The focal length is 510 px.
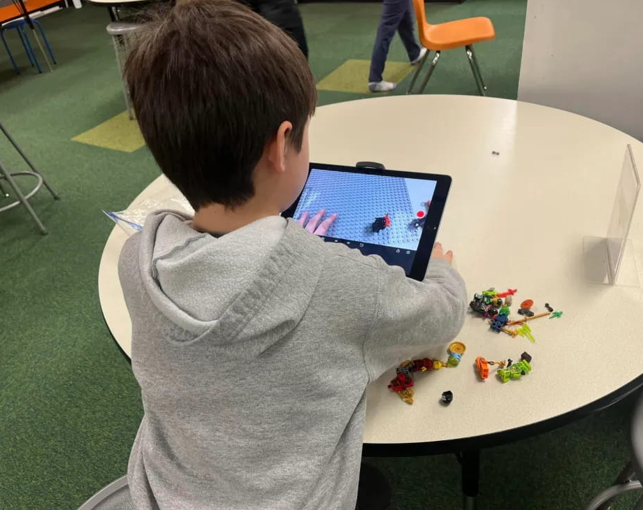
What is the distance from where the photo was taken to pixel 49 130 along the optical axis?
3429 millimetres

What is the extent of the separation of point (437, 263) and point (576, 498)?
84cm

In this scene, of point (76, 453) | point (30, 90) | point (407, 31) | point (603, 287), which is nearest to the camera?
point (603, 287)

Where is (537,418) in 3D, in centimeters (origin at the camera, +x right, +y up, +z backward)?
(28, -21, -67)

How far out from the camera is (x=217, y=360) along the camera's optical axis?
0.55 metres

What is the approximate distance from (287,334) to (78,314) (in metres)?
1.67

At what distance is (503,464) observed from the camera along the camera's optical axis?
4.33 feet

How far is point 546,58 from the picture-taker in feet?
5.49

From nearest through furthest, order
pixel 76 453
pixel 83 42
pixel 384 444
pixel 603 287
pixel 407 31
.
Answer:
pixel 384 444 < pixel 603 287 < pixel 76 453 < pixel 407 31 < pixel 83 42

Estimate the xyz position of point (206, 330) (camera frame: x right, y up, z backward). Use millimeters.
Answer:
(-118, -77, -526)

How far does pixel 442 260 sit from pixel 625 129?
1308 mm

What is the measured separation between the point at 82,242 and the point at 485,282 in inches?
79.3

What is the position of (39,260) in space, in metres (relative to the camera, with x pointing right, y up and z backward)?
(-1.25, -0.02, -2.27)

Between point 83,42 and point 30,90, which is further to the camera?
point 83,42

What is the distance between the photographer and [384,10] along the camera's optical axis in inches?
124

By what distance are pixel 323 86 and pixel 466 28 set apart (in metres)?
1.06

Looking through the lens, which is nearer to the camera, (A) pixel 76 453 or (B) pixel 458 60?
(A) pixel 76 453

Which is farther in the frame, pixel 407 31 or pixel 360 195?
pixel 407 31

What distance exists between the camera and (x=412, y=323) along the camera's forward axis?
640mm

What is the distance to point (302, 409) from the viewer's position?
1.93ft

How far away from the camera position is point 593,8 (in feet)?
5.04

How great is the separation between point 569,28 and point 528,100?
0.26 m

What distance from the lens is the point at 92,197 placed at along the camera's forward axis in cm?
266
